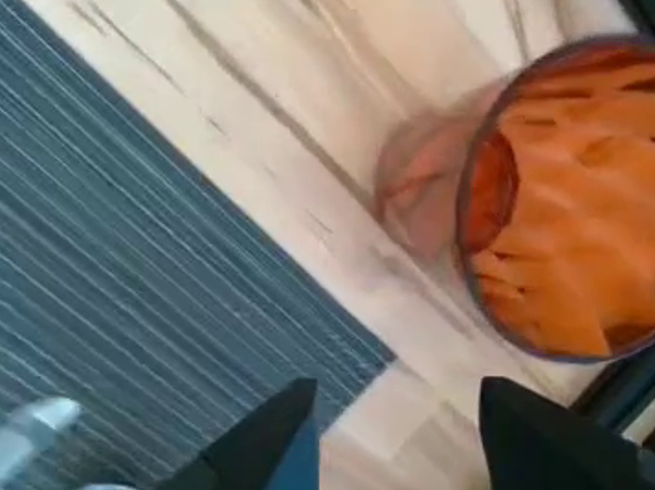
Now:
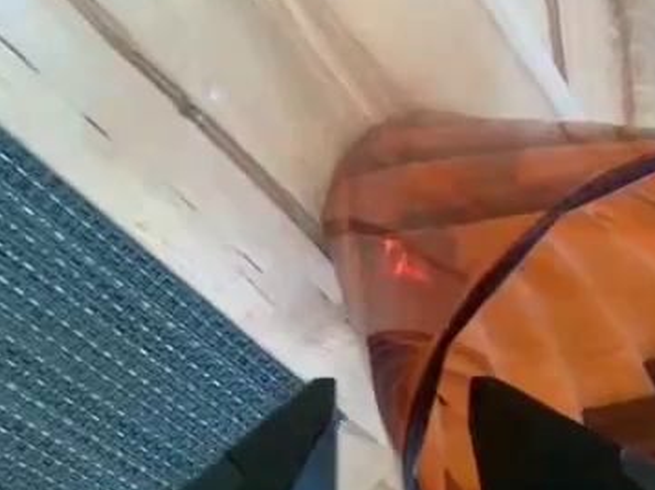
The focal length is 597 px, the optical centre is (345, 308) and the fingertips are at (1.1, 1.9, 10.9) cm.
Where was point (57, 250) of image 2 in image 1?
[187, 217]
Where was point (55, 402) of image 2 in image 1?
[179, 341]
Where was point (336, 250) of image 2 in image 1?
[384, 217]
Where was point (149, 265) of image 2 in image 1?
[251, 229]
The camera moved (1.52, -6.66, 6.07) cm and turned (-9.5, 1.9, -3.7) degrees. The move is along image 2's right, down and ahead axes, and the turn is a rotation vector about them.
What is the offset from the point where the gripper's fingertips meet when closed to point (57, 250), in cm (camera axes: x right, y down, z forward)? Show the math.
In image 1: (187, 217)
Lens distortion: small
With the camera's turn undone = (187, 217) rotated by (9.5, -1.9, 3.7) degrees = (168, 99)
Disparity in y = 99 - 250 = -151 px
Pixels from centre = 99 - 308 = -209 px
Depth = (focal length · move down - pixels from centre · move ahead) / disparity = (597 · (-6.66) - (-209) · 6.07) / (-151) = (-3976.02 - (-1268.63)) / (-151) = -2707.39 / (-151) = 17.9 cm
Right of the camera = (x - centre x) · depth / focal length = (57 - 345) · 17.9 / 597 = -8.6 cm
Down from the camera = (y - centre y) · depth / focal length = (250 - 308) · 17.9 / 597 = -1.7 cm
Offset = (right, down, depth) - fingertips = (-8.6, -1.7, 17.9) - (1.1, 1.9, 10.9) = (-9.7, -3.6, 7.0) cm
Between the fingers? no
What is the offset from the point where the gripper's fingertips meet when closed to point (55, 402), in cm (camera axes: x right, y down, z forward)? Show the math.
In image 1: (179, 341)
Lens distortion: small
With the camera's turn undone = (179, 341) rotated by (9.5, -1.9, 3.7) degrees = (158, 230)
Disparity in y = 230 - 402 = -172 px
Pixels from centre = 230 - 308 = -78 px
Depth = (focal length · move down - pixels from centre · move ahead) / disparity = (597 · (-6.66) - (-78) · 6.07) / (-172) = (-3976.02 - (-473.46)) / (-172) = -3502.56 / (-172) = 20.4 cm
Right of the camera = (x - centre x) · depth / focal length = (55 - 345) · 20.4 / 597 = -9.9 cm
Down from the camera = (y - centre y) · depth / focal length = (402 - 308) · 20.4 / 597 = 3.2 cm
Offset = (right, down, depth) - fingertips = (-9.9, 3.2, 20.4) - (1.1, 1.9, 10.9) = (-11.0, 1.3, 9.5) cm
Between the fingers? no
